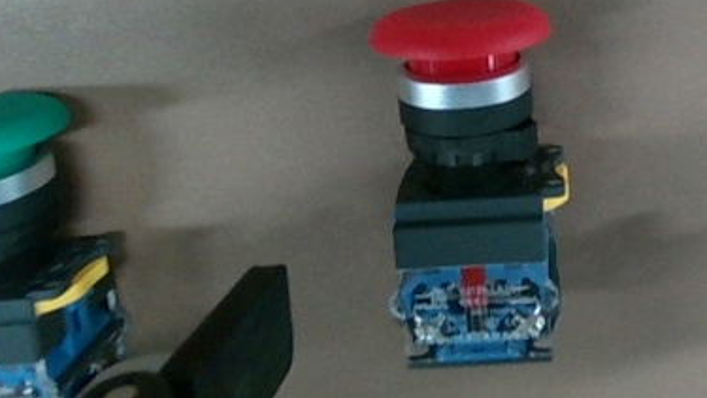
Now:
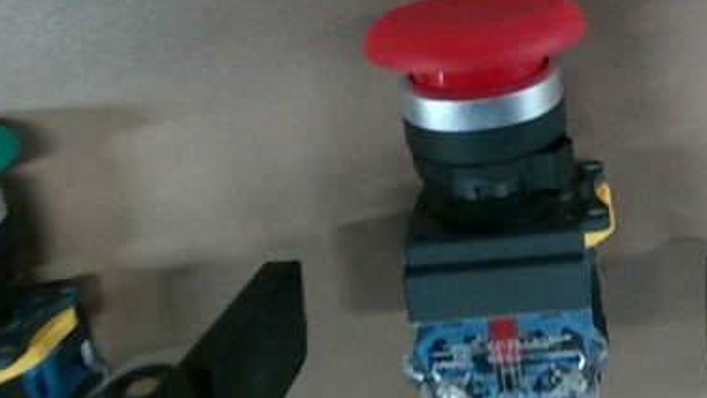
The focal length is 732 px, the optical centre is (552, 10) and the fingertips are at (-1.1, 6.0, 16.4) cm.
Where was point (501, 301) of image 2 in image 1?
[473, 253]
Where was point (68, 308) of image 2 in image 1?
[102, 256]
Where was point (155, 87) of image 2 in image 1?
[186, 71]
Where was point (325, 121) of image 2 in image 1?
[330, 103]
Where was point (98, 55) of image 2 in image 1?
[139, 42]
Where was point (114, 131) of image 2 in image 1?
[148, 107]
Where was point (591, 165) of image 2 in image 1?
[552, 148]
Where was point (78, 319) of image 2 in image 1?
[108, 267]
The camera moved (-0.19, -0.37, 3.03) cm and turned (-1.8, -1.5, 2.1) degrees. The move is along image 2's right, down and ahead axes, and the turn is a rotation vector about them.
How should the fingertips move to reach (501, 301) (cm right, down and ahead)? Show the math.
Match in image 1: (473, 253)
Lens distortion: small
Corrected for the turn = (473, 253) rotated by (1.8, 1.5, -2.1) degrees = (501, 230)
Parallax in y = 230 − 301 = -71 px
Pixels from centre = 230 − 10 = 220 px
Depth = (focal length × move down − pixels from centre × move ahead) / parallax = (732 × (-0.37) − 220 × 3.03) / (-71) = (-270.84 − 666.6) / (-71) = -937.44 / (-71) = 13.2 cm
Right of the camera = (x − centre x) × depth / focal length = (501 − 552) × 13.2 / 732 = -0.9 cm
Down from the camera = (y − centre y) × depth / focal length = (301 − 10) × 13.2 / 732 = 5.2 cm
Offset = (right, down, depth) − fingertips = (-0.9, 5.2, 13.2) − (-1.1, 6.0, 16.4) = (0.2, -0.8, -3.2) cm
Between the fingers? maybe
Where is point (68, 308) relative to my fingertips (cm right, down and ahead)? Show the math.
Match in image 1: (102, 256)
Lens distortion: small
Corrected for the turn = (102, 256) rotated by (1.8, 1.5, -2.1) degrees = (141, 243)
Parallax in x = 141 − 68 = 73 px
Pixels from centre = 141 − 552 = -411 px
Depth = (focal length × move right − pixels from centre × move ahead) / parallax = (732 × (-0.19) − (-411) × 3.03) / 73 = (-139.08 − (-1245.33)) / 73 = 1106.25 / 73 = 15.2 cm
Right of the camera ≈ -10.2 cm
Down from the camera ≈ 6.3 cm
Offset = (right, down, depth) − fingertips = (-10.2, 6.3, 15.2) − (-1.1, 6.0, 16.4) = (-9.1, 0.3, -1.2) cm
Between the fingers? no
